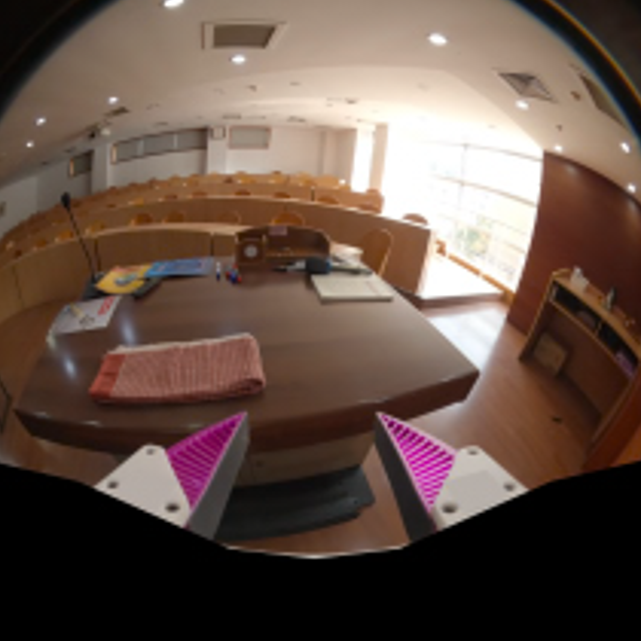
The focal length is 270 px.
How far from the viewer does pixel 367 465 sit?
1292 millimetres

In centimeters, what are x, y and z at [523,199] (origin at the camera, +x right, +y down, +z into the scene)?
(317.0, -184.7, 287.2)

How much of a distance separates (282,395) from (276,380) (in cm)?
4.3

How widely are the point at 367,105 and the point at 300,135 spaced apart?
3.76 metres

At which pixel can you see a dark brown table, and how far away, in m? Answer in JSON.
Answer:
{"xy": [340, 358], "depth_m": 0.607}

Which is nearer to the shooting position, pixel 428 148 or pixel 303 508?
pixel 303 508

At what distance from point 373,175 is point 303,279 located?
231.28 inches

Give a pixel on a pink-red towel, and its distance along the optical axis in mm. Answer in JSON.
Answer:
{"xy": [181, 370], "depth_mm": 480}

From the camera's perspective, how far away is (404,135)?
186.75 inches

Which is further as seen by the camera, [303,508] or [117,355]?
[303,508]

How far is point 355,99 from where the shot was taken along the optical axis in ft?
9.58

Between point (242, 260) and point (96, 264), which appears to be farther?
point (96, 264)

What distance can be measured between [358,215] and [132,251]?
262.4cm

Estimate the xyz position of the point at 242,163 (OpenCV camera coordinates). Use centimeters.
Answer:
(-209.8, -427.4, 613.9)

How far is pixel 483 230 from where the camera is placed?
3.92 m

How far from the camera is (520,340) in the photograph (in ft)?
8.71

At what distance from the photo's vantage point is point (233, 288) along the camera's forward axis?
2.809 feet

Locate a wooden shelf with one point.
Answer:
[584, 337]

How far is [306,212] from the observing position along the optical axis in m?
3.21

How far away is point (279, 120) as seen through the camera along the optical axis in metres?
5.08
